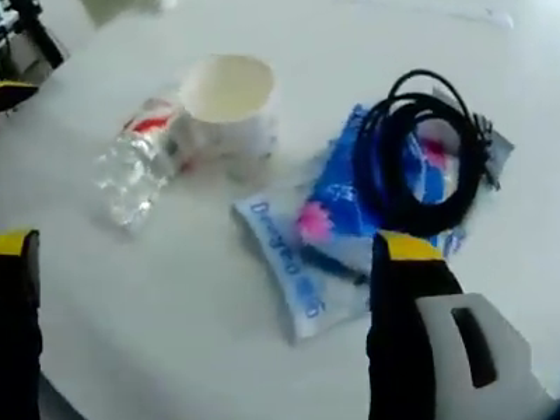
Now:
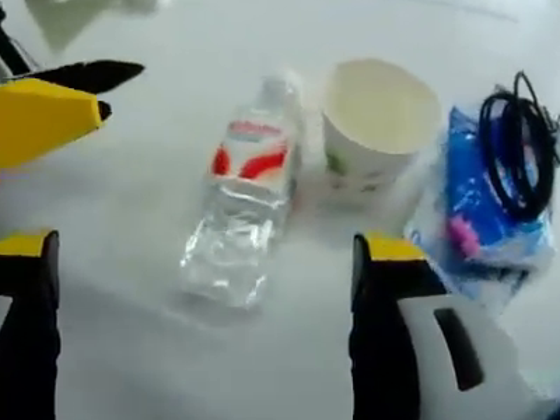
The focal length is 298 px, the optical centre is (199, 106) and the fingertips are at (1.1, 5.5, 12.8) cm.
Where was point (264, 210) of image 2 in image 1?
[145, 157]
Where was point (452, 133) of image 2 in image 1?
[346, 129]
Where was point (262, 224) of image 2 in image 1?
[140, 164]
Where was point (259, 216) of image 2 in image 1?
[137, 158]
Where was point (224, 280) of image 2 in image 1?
[119, 204]
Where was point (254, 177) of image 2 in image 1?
[140, 131]
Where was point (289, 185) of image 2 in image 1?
[167, 143]
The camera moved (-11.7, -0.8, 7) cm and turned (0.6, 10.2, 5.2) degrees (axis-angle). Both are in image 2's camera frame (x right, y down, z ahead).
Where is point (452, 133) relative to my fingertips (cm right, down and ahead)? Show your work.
Same point in image 1: (346, 129)
Lens distortion: too large to triangulate
Estimated depth ~ 16.6 cm
Right of the camera ~ 19.4 cm
Down from the camera ~ 2.1 cm
From the fingertips = (right, down, depth) - fingertips = (19.4, 2.1, 16.6) - (1.1, 5.5, 12.8) = (18.3, -3.4, 3.8) cm
Between the fingers? no
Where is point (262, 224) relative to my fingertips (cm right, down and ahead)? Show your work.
Same point in image 1: (140, 164)
Lens distortion: small
With the camera's turn undone = (140, 164) rotated by (-0.6, -10.2, -5.2) degrees = (88, 178)
Shift in x = 88 - 262 = -174 px
Pixels from centre = 88 - 199 = -111 px
Depth = (focal length * move right - pixels from centre * move ahead) / shift = (298 * (-11.7) - (-111) * 7) / (-174) = (-3486.6 - (-777)) / (-174) = -2709.6 / (-174) = 15.6 cm
Right of the camera ~ 3.5 cm
Down from the camera ~ 6.7 cm
From the fingertips = (right, down, depth) - fingertips = (3.5, 6.7, 15.6) - (1.1, 5.5, 12.8) = (2.4, 1.2, 2.8) cm
Between the fingers? no
